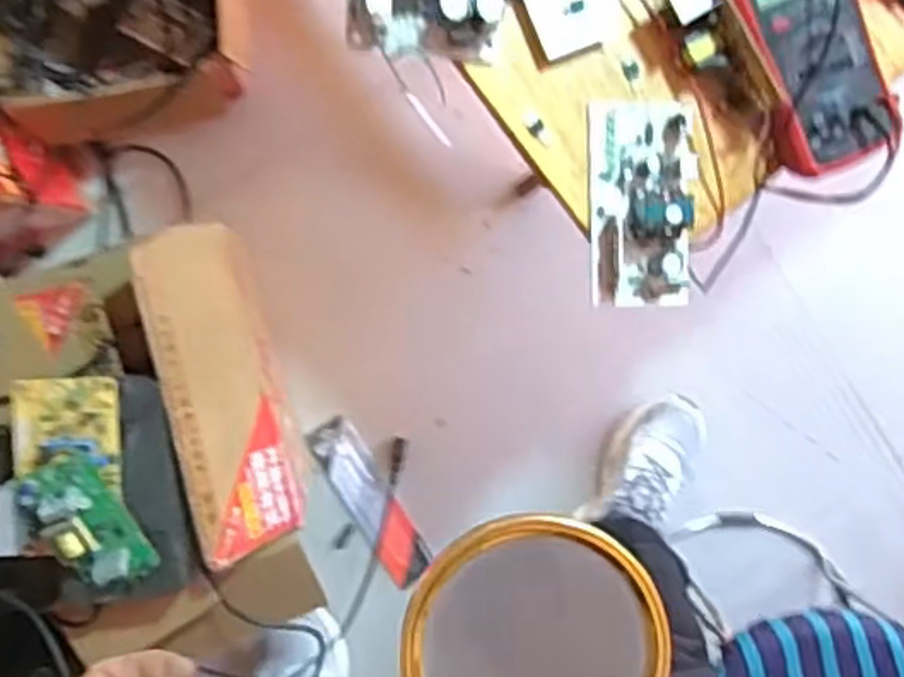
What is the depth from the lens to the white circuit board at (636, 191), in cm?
71.3
